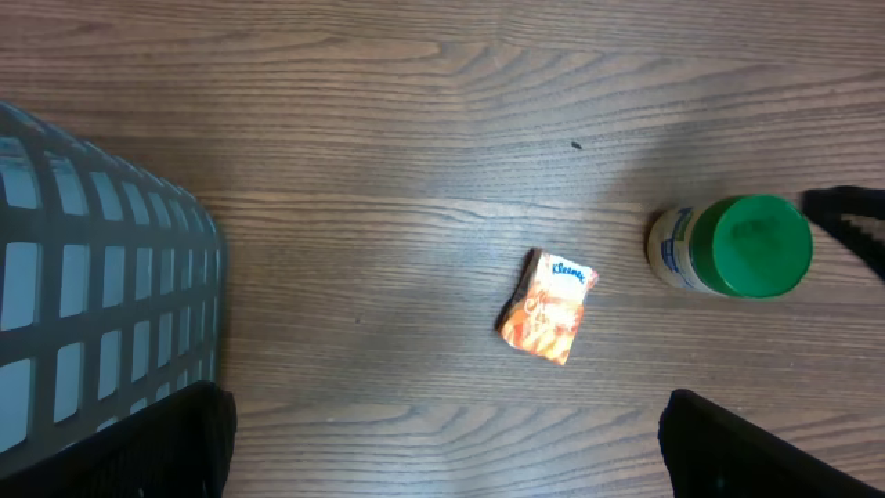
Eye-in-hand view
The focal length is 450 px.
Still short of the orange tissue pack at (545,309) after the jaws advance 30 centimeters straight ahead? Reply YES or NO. NO
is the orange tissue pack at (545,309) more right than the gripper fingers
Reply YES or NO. YES
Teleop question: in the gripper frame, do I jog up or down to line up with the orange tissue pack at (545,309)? down
